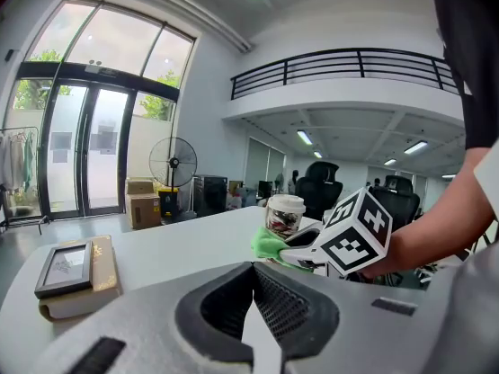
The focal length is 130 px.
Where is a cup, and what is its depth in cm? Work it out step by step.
Position in the image: (284, 215)
Edge pixels: (265, 208), (300, 221)
Span in the image = √((300 - 265)² + (221 - 208)²) = 37 px
Real span ≈ 8.6 cm
Distance from the camera = focal length · real span / span in the image = 130 · 8.6 / 37 = 30.2 cm
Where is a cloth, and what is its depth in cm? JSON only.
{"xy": [269, 241], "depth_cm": 27.4}
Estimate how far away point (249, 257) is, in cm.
38.4
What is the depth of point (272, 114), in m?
3.246
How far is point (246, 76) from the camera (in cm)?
296.1
